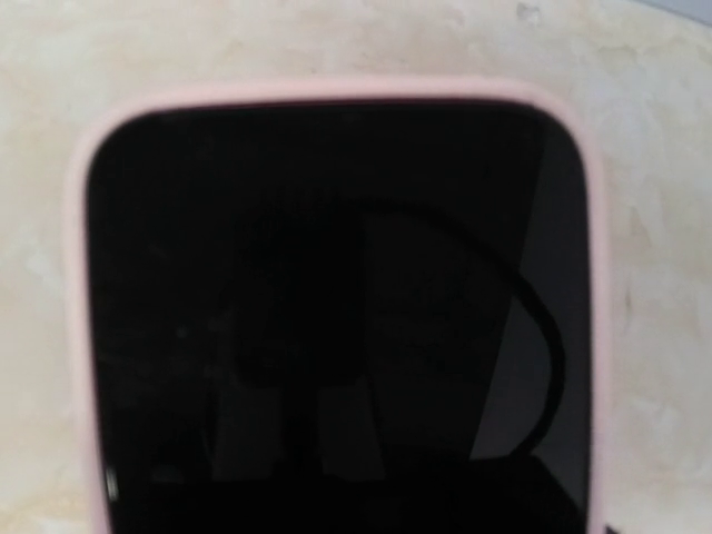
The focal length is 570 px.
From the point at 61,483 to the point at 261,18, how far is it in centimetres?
14.9

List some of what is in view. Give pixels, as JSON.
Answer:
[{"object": "pink case", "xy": [79, 245]}]

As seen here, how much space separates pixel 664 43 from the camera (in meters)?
0.198

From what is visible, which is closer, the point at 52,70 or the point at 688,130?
the point at 52,70

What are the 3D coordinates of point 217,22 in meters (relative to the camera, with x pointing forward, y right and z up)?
(0.170, -0.042, 0.078)

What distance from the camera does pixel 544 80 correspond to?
0.601 ft

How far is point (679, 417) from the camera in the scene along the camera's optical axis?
15.9 centimetres

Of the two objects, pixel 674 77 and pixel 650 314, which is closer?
pixel 650 314

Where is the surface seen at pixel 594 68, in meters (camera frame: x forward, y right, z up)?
(0.189, 0.088, 0.072)

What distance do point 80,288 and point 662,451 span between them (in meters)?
0.175

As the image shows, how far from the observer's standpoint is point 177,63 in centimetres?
16.4

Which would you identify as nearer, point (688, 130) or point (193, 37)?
point (193, 37)

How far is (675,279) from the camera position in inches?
6.73

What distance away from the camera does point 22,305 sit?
5.50 inches

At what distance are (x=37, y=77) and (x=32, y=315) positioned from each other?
74 millimetres

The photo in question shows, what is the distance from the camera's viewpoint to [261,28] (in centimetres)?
17.2

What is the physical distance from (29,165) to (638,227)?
189 millimetres

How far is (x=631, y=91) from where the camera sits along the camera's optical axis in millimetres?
188
